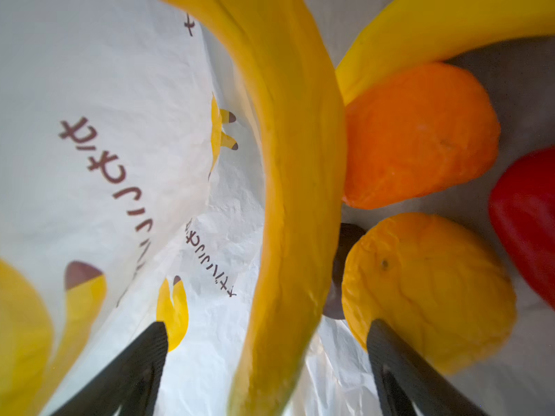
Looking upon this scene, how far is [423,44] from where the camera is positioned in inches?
3.33

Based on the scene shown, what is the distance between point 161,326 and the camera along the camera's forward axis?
0.090 metres

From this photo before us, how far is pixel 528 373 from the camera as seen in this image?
0.397ft

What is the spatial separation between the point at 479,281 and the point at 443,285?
0.012m

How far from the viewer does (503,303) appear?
92mm

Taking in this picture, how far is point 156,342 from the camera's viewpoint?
0.278 ft

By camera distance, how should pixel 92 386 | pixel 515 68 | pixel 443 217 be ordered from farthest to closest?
pixel 443 217, pixel 515 68, pixel 92 386

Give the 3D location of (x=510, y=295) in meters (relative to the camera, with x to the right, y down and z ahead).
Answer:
(0.087, 0.031, 0.094)

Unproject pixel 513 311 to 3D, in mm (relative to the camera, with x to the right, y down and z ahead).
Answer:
(88, 36, 94)

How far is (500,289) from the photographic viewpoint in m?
0.093

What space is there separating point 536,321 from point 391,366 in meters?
0.080

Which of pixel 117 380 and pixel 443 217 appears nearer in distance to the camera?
pixel 117 380

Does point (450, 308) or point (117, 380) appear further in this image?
point (450, 308)

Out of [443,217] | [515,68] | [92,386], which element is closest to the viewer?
[92,386]

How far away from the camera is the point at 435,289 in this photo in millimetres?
96

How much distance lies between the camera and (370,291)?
4.20 inches

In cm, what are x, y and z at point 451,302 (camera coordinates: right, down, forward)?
(6.6, 3.4, 9.4)

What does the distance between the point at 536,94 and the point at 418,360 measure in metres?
0.092

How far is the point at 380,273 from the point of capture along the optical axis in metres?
0.107

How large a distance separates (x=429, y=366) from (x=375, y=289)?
0.116 feet

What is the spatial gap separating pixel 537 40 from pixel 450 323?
9.6 centimetres
